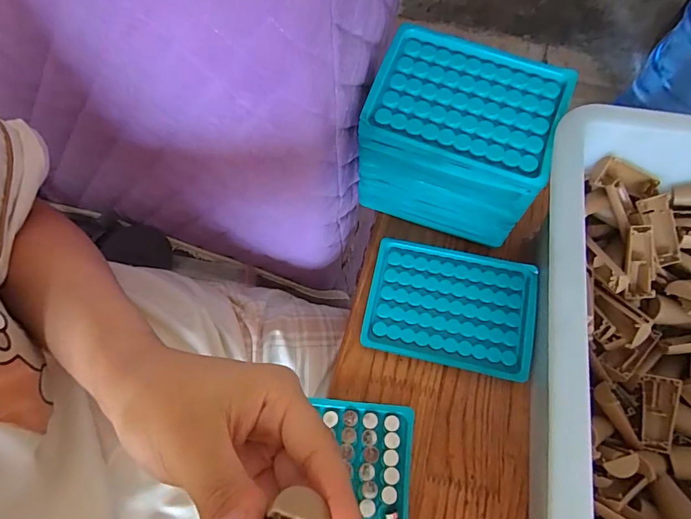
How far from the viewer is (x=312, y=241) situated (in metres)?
0.403

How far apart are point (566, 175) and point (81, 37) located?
1.032 ft

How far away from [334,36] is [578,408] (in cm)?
23.5

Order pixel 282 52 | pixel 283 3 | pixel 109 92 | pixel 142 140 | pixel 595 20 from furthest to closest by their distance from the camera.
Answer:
pixel 595 20 → pixel 142 140 → pixel 109 92 → pixel 282 52 → pixel 283 3

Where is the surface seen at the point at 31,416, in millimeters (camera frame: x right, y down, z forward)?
(-167, 83, 227)

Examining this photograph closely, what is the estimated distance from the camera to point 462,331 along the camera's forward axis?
0.347 m

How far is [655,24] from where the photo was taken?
3.612 ft

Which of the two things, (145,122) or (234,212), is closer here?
(145,122)

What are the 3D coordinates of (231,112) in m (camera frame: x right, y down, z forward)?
(-0.076, -0.099, 0.288)

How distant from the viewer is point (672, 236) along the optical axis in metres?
0.303

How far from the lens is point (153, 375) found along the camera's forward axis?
17.5 cm

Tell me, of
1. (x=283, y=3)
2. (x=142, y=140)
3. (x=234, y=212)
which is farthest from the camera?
(x=234, y=212)

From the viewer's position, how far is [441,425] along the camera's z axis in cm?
33.1

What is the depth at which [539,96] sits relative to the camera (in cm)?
29.8

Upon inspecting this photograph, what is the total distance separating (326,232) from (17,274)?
23.1 cm

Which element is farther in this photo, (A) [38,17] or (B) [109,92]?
(B) [109,92]

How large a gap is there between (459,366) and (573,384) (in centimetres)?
12.6

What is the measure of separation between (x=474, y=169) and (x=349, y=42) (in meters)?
0.115

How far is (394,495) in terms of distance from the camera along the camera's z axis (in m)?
0.306

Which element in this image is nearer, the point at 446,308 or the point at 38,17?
the point at 38,17

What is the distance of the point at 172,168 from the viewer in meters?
0.358

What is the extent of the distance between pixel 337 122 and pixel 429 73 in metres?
0.077

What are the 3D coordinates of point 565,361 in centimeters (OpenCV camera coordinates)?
(11.4, 5.3, 22.2)
